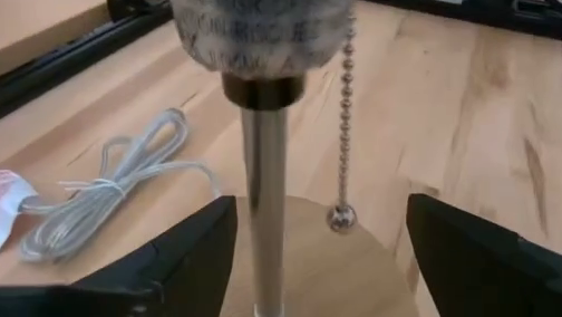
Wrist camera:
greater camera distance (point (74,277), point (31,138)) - Point (31,138)
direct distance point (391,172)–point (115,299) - 260 millimetres
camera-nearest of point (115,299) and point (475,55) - Point (115,299)
